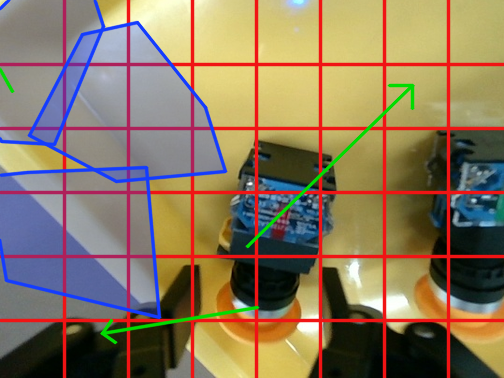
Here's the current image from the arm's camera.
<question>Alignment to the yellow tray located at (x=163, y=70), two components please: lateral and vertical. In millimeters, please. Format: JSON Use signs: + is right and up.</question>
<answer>{"right_mm": -36, "up_mm": 94}</answer>
